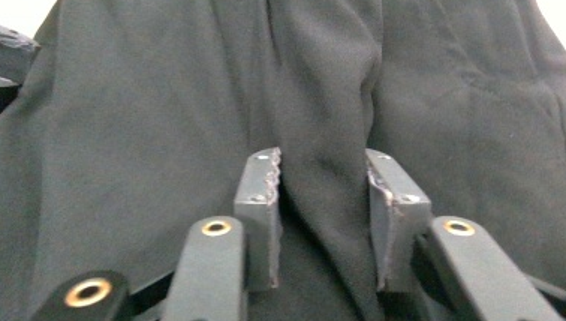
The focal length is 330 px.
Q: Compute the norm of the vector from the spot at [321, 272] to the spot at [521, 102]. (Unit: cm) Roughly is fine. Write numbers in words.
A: nine centimetres
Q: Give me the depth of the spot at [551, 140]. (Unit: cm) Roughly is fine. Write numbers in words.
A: ten centimetres
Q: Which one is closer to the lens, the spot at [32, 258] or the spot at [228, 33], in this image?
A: the spot at [32, 258]
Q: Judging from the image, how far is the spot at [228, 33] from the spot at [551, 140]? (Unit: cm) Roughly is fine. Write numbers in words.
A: fourteen centimetres
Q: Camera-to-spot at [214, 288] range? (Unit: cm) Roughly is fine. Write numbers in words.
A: five centimetres
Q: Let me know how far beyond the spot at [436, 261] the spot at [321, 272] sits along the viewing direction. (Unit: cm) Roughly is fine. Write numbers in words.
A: three centimetres
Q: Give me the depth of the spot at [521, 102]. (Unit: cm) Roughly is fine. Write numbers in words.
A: eleven centimetres
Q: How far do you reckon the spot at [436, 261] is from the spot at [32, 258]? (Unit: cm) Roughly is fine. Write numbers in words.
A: eleven centimetres
